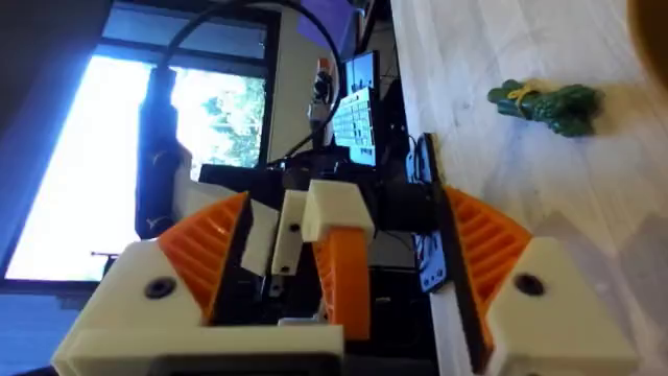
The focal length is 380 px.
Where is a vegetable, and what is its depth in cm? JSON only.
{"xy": [543, 104], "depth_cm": 25.7}
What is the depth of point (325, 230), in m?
0.212
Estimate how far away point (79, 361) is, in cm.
9.1
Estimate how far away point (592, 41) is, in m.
0.256
